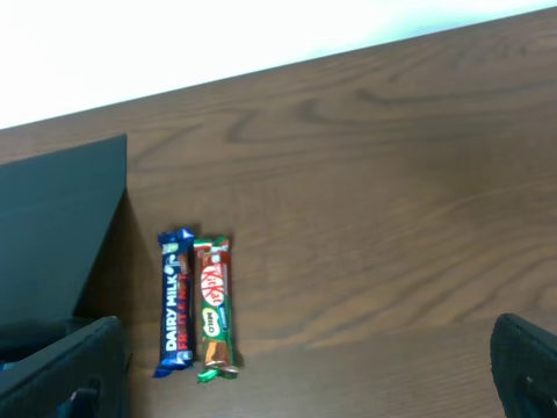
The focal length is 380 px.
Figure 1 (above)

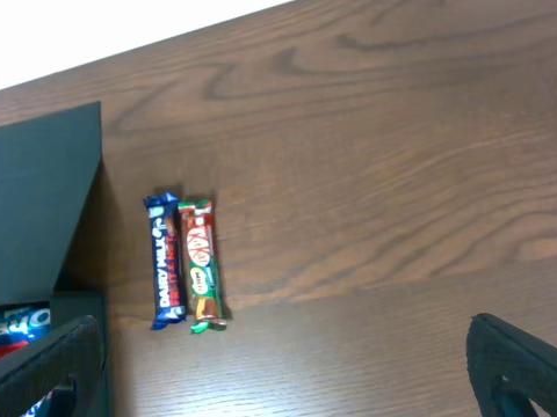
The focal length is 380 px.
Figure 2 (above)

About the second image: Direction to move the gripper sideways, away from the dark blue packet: right.
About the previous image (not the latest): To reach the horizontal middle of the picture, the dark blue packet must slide right.
